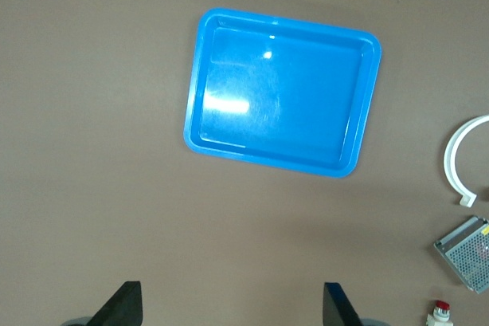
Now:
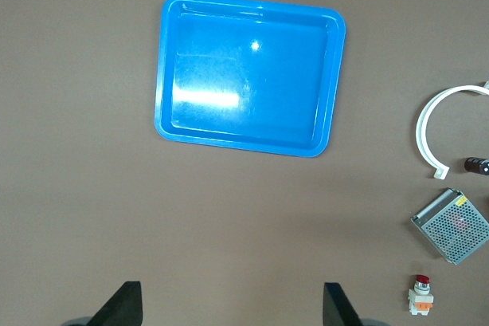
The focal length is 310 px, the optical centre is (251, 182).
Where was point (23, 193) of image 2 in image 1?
[46, 196]
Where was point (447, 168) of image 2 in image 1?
[474, 196]
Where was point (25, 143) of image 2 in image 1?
[51, 147]
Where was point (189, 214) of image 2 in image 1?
[211, 226]
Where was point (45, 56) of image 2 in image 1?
[79, 62]
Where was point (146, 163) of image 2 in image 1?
[172, 173]
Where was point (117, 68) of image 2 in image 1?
[149, 78]
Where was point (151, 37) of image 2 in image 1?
[185, 49]
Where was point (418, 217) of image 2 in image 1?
[441, 242]
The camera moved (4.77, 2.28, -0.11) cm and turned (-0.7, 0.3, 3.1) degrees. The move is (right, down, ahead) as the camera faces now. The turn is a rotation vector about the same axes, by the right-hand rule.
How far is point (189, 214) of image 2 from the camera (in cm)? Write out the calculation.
Same point in image 1: (211, 226)
Lens distortion: small
Corrected for the turn = (211, 226) rotated by (0.7, -0.3, -3.1) degrees = (212, 224)
Shift in x = 212 - 189 = 23 px
Pixels from centre = 212 - 251 = -39 px
Depth = (focal length × move right - pixels from centre × move ahead) / shift = (310 × 4.77 - (-39) × (-0.11)) / 23 = (1478.7 - 4.29) / 23 = 1474.41 / 23 = 64.1 cm
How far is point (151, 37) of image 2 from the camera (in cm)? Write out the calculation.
Same point in image 1: (185, 49)
Lens distortion: small
Corrected for the turn = (185, 49) rotated by (0.7, -0.3, -3.1) degrees = (176, 48)
Shift in x = 176 - 151 = 25 px
Pixels from centre = 176 - 251 = -75 px
Depth = (focal length × move right - pixels from centre × move ahead) / shift = (310 × 4.77 - (-75) × (-0.11)) / 25 = (1478.7 - 8.25) / 25 = 1470.45 / 25 = 58.8 cm
